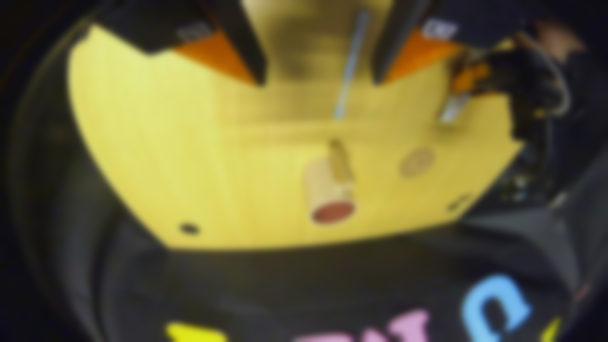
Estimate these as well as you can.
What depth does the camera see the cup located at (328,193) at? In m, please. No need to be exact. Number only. 0.30
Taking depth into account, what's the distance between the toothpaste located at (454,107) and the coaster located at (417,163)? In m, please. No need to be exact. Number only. 0.17
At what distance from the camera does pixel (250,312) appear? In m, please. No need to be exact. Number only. 0.40
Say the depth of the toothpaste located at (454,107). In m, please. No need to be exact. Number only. 0.28
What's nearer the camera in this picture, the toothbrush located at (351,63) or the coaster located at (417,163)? toothbrush
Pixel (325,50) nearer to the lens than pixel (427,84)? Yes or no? Yes
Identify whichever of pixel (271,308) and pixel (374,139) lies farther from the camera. pixel (271,308)
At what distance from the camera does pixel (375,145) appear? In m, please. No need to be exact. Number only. 0.35
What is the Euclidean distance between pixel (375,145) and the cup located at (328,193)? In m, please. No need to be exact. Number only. 0.14
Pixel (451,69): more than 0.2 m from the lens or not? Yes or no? Yes
